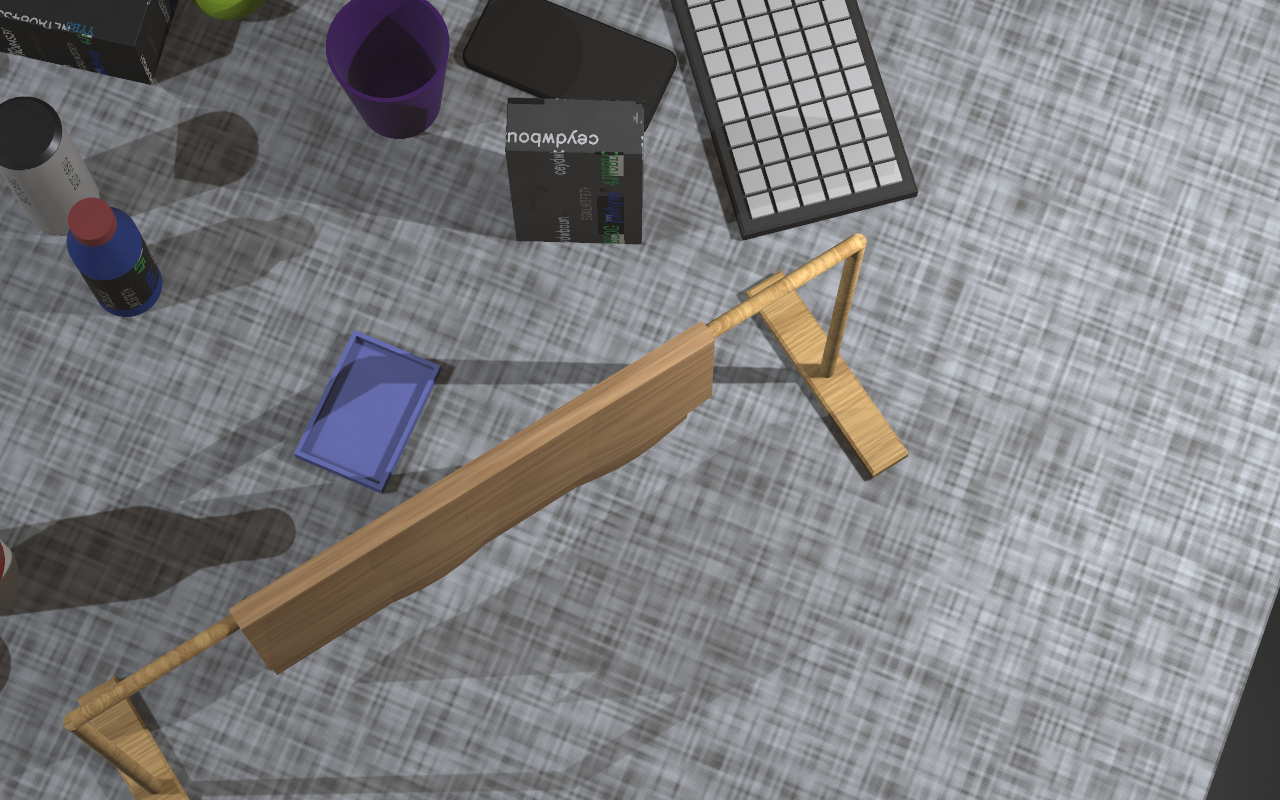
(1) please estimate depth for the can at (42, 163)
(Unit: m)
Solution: 1.70m.
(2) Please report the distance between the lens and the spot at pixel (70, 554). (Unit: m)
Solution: 1.76m.
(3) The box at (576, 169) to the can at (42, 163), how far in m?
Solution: 0.36m.
